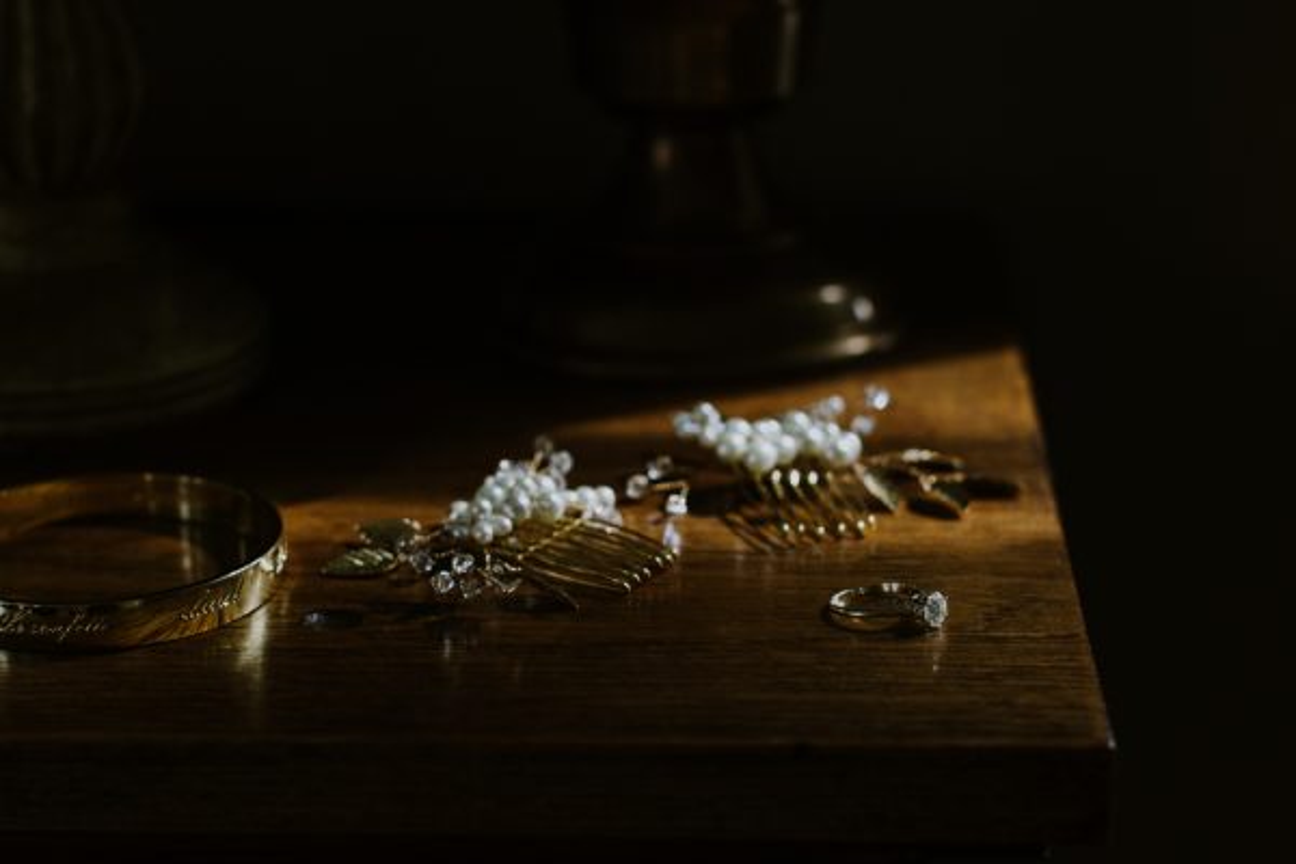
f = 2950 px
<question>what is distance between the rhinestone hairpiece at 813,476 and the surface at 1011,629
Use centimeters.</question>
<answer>I'd say 8.5 cm.</answer>
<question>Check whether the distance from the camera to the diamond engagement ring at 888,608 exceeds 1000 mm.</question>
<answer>no</answer>
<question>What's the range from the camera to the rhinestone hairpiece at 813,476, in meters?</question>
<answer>Close to 0.624 m.</answer>
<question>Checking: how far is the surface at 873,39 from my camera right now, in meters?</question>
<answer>0.794 m or so.</answer>
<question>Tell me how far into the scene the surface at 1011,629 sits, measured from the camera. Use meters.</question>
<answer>I'd say 0.551 m.</answer>
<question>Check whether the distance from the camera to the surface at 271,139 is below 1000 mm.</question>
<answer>yes</answer>
